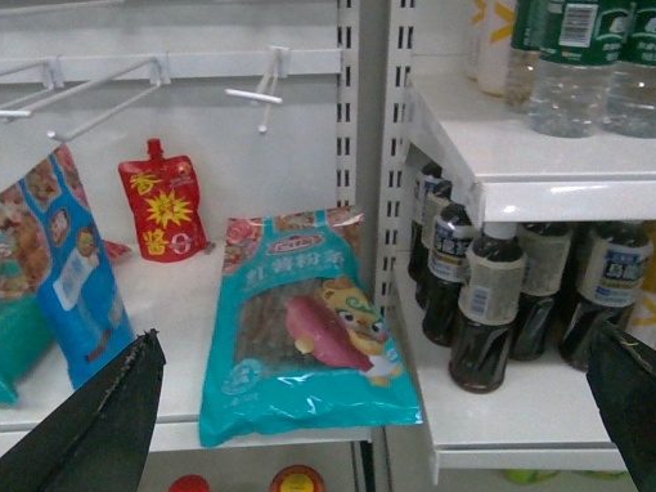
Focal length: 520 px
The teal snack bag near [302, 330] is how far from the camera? approx. 535 mm
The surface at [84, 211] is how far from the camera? approx. 525 mm
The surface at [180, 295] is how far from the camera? approx. 669 mm
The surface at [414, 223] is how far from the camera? approx. 753 mm
